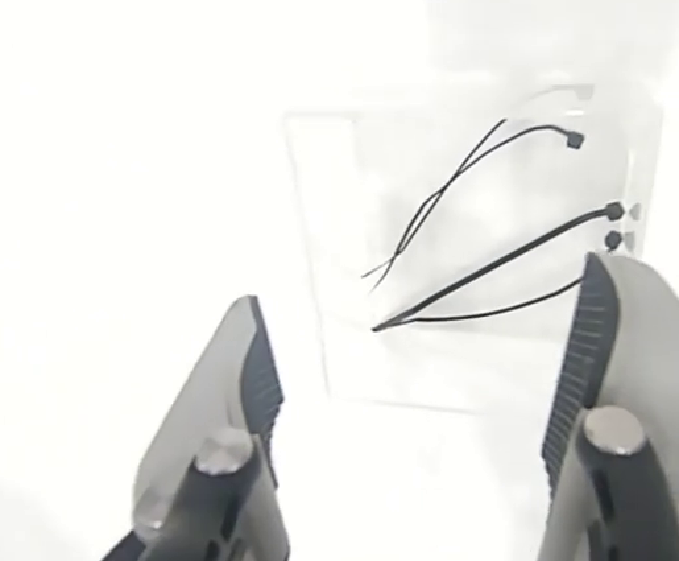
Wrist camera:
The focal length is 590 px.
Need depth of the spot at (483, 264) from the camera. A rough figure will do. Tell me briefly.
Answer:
That's 20cm.
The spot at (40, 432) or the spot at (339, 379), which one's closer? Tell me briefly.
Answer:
Closer: the spot at (339, 379)
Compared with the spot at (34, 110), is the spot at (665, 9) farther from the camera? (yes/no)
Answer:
no
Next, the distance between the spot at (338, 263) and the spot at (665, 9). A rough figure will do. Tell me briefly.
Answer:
Approximately 13cm.
